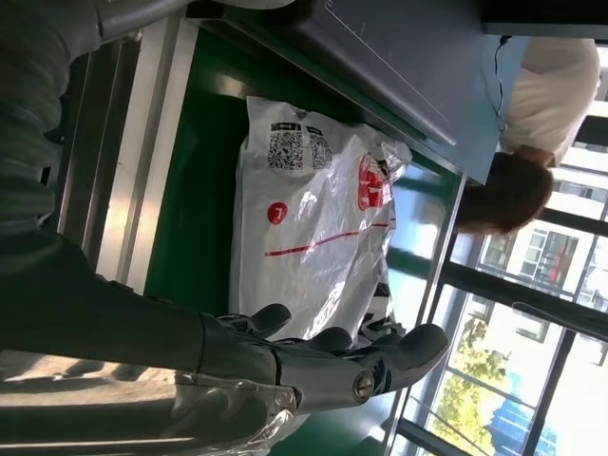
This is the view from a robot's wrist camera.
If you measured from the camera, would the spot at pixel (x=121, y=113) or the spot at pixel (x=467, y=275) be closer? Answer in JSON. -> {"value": "spot at pixel (x=121, y=113)"}
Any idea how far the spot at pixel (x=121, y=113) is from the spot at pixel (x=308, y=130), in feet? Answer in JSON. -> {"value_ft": 0.5}
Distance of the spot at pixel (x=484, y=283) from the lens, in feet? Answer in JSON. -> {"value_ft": 10.1}
